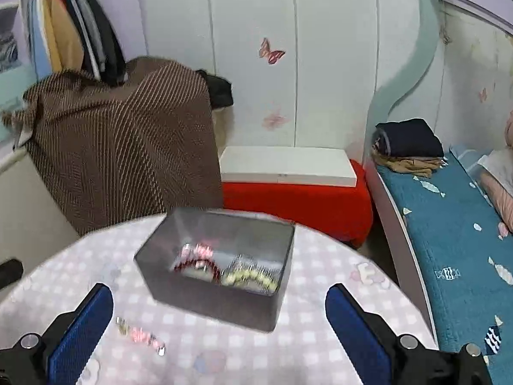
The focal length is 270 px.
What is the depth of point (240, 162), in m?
1.226
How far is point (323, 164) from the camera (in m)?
1.139
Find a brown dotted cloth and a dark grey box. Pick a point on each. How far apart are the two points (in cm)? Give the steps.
Brown dotted cloth: at (129, 151), depth ≈ 64.5 cm
Dark grey box: at (231, 235), depth ≈ 30.9 cm
Difference in the image plane ≈ 30.4 cm
Depth difference = 64.5 - 30.9 = 33.6 cm
Total distance = √(difference in the image plane² + depth difference²) = √(30.4² + 33.6²) = 45.3 cm
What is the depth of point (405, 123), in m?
0.962
